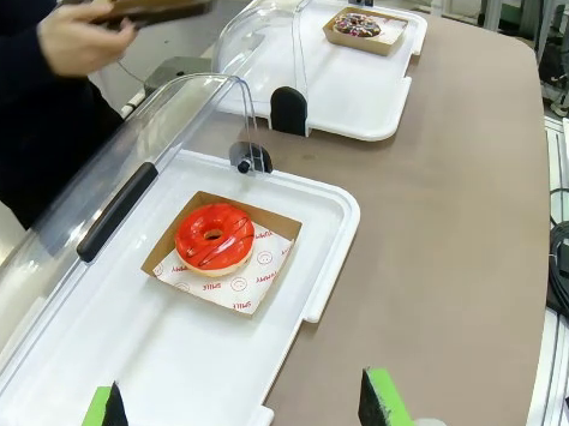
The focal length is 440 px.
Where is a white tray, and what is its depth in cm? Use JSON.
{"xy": [196, 367], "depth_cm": 43.8}
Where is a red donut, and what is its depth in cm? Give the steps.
Location: (214, 237)
Edges: (180, 257), (251, 222)
Size in pixels = sqrt((251 - 180)**2 + (257 - 222)**2) = 79 px
Physical size ~ 9.0 cm
Distance from the camera = focal length * physical size / size in pixels = 440 * 9.0 / 79 = 50.1 cm
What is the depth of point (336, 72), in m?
0.699
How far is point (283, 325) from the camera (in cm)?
44.7
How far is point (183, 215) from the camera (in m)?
0.522
